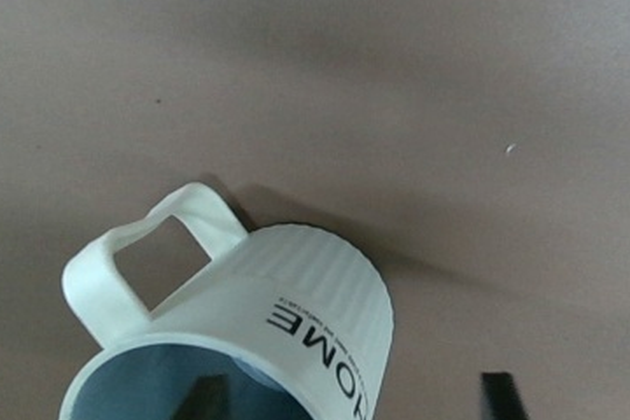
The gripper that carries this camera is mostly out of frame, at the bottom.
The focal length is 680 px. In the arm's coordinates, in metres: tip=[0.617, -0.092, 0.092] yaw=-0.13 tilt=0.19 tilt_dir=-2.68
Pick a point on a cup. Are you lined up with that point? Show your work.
Cup: pixel (284, 314)
Spot straight below the gripper: (408, 258)
Offset right in the picture ≈ -0.027 m
Offset up in the picture ≈ 0.007 m, ignoring height (the point only appears below the landing spot because of the viewpoint)
Picture right, in the arm's axes = (cos(yaw), sin(yaw)) = (cos(-0.13), sin(-0.13)) = (0.992, -0.130)
Picture up, in the arm's axes = (-sin(yaw), cos(yaw)) = (0.130, 0.992)
Move = offset right × picture right + offset up × picture up = -0.027 × (0.992, -0.130) + 0.007 × (0.130, 0.992) = (-0.026, 0.010) m
Target = tip + move = (0.617, -0.092) + (-0.026, 0.010) = (0.591, -0.082) m
Distance to move = √((-0.026)² + 0.010²) = 0.028 m
Lined up (within 0.02 m)? 0.028 ≥ 0.02, so no
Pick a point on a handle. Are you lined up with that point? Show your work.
Handle: pixel (102, 300)
Spot straight below the gripper: (408, 258)
Offset right in the picture ≈ -0.075 m
Offset up in the picture ≈ 0.015 m, ignoring height (the point only appears below the landing spot because of the viewpoint)
Picture right, in the arm's axes = (cos(yaw), sin(yaw)) = (cos(-0.13), sin(-0.13)) = (0.992, -0.130)
Picture up, in the arm's axes = (-sin(yaw), cos(yaw)) = (0.130, 0.992)
Move = offset right × picture right + offset up × picture up = -0.075 × (0.992, -0.130) + 0.015 × (0.130, 0.992) = (-0.072, 0.025) m
Target = tip + move = (0.617, -0.092) + (-0.072, 0.025) = (0.545, -0.067) m
Distance to move = √((-0.072)² + 0.025²) = 0.076 m
Lined up (within 0.02 m)? 0.076 ≥ 0.02, so no
